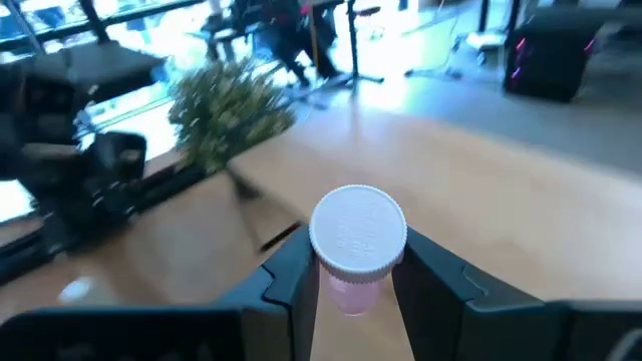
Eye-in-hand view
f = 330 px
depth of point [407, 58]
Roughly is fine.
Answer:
Looks like 3.41 m.
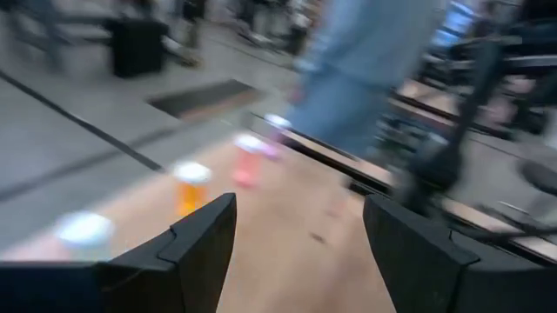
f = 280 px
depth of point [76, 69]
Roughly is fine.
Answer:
Looks like 2.90 m.
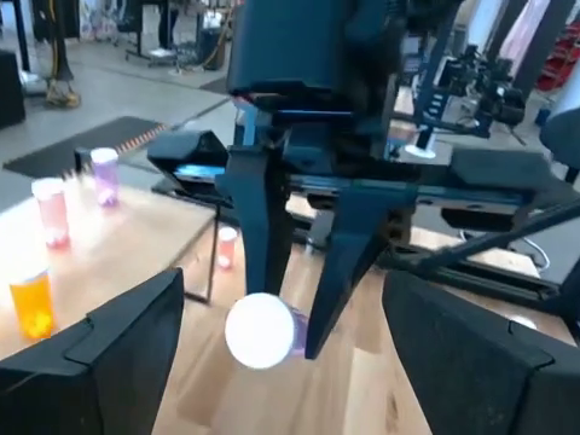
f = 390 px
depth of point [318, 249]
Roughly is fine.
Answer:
Looks like 0.70 m.
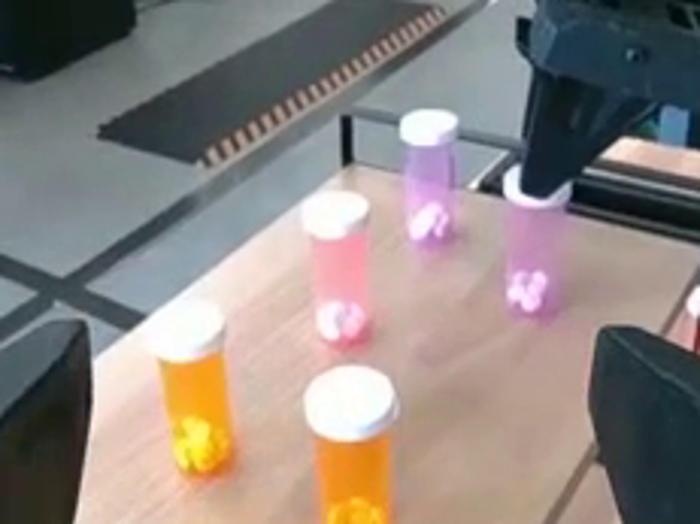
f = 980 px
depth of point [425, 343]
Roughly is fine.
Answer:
Looks like 0.41 m.
